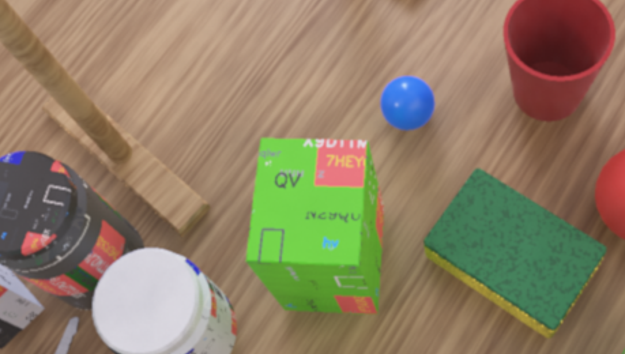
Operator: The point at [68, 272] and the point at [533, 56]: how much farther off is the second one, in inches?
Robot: 3.5in
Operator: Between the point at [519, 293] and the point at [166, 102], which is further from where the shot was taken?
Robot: The point at [166, 102]
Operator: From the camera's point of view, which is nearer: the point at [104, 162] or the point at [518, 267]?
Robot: The point at [518, 267]
